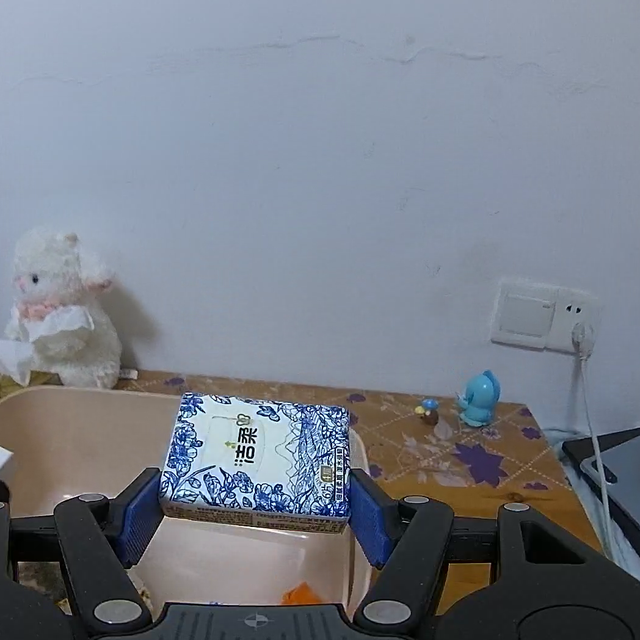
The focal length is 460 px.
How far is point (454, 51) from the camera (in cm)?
40.7
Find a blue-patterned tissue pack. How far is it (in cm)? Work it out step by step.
Position in the image: (259, 455)
Edges: (257, 527), (269, 401)
Apparent size = √((269 − 257)² + (527 − 401)²) = 127 px
Actual size ≈ 3.9 cm
Depth = focal length × actual size ÷ apparent size = 460 × 3.9 ÷ 127 = 14.1 cm
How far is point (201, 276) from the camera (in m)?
0.59
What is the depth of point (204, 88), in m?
0.48
